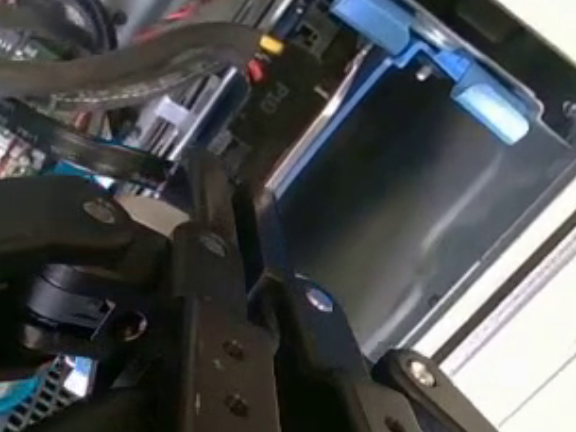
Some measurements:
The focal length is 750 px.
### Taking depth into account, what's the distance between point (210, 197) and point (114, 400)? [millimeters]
60

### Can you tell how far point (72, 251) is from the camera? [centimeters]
10.2

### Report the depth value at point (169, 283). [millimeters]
108

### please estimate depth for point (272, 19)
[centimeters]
15.8

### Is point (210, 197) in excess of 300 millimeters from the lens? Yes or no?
no

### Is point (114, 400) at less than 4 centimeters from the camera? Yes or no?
no

